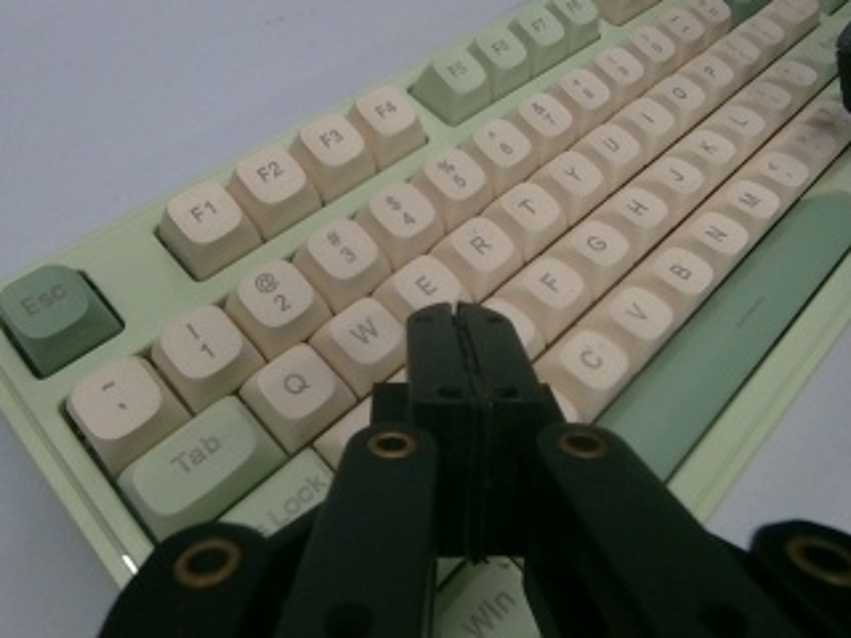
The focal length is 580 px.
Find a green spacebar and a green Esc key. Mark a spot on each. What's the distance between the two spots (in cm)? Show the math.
Green spacebar: at (674, 400), depth ≈ 12.6 cm
Green Esc key: at (59, 320), depth ≈ 11.6 cm
Gap across the image ≈ 13.0 cm
Depth gap = 12.6 - 11.6 = 1.0 cm
Total distance = √(gap across the image² + depth gap²) = √(13.0² + 1.0²) = 13.0 cm
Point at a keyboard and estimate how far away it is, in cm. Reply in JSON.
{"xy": [610, 176], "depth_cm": 16.2}
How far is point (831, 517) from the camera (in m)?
0.142
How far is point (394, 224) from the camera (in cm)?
14.0
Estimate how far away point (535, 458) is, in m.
0.070
